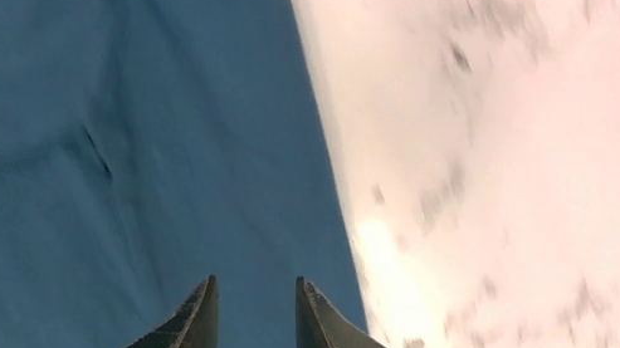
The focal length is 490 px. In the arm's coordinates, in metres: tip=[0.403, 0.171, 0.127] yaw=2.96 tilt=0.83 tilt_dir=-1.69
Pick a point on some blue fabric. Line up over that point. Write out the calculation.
Blue fabric: pixel (92, 135)
Where the gripper would land: (270, 256)
Offset right in the image ≈ -0.087 m
Offset up in the image ≈ 0.061 m
Image right, in the arm's axes = (cos(yaw), sin(yaw)) = (cos(2.96), sin(2.96)) = (-0.984, 0.181)
Image up, in the arm's axes = (-sin(yaw), cos(yaw)) = (-0.181, -0.984)
Move = offset right * image right + offset up * image up = -0.087 * (-0.984, 0.181) + 0.061 * (-0.181, -0.984) = (0.075, -0.076) m
Target = tip + move = (0.403, 0.171) + (0.075, -0.076) = (0.478, 0.095) m
Length of the move = sqrt(0.075^2 + (-0.076)^2) = 0.107 m
Lined up before moving (within 0.02 m)? 0.107 >= 0.02, so no
